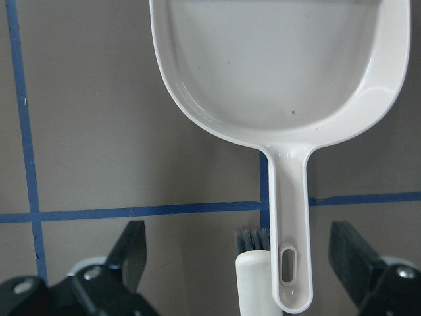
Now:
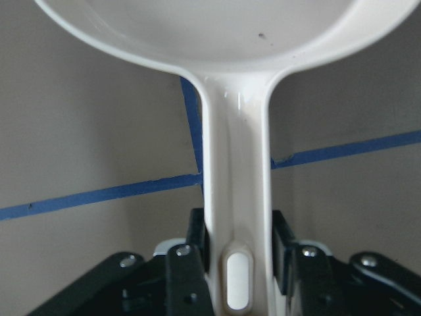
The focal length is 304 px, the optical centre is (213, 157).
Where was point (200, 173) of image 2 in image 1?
[261, 202]
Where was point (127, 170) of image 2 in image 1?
[209, 192]
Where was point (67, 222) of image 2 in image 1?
[157, 225]
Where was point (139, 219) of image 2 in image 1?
[211, 230]
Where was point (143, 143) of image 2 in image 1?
[224, 174]
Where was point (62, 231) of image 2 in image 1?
[152, 232]
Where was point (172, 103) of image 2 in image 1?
[249, 149]
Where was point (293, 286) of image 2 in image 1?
on the gripper
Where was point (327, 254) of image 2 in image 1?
on the gripper
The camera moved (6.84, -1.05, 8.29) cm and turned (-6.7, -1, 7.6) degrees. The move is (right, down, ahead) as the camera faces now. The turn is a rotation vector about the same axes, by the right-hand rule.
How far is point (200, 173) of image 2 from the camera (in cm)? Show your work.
Same point in image 1: (261, 202)
Lens distortion: small
Corrected for the turn = (261, 202) rotated by (6.7, 1, -7.6) degrees = (269, 159)
Disparity in x = 269 − 200 = 69 px
Pixels from centre = 269 − 213 = 56 px
Depth = (focal length × move right − pixels from centre × move ahead) / disparity = (304 × 6.84 − 56 × 8.29) / 69 = (2079.36 − 464.24) / 69 = 1615.12 / 69 = 23.4 cm
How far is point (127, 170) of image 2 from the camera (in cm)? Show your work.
Same point in image 1: (209, 192)
Lens distortion: small
Corrected for the turn = (209, 192) rotated by (6.7, 1, -7.6) degrees = (217, 156)
Disparity in x = 217 − 127 = 90 px
Pixels from centre = 217 − 213 = 4 px
Depth = (focal length × move right − pixels from centre × move ahead) / disparity = (304 × 6.84 − 4 × 8.29) / 90 = (2079.36 − 33.16) / 90 = 2046.2 / 90 = 22.7 cm
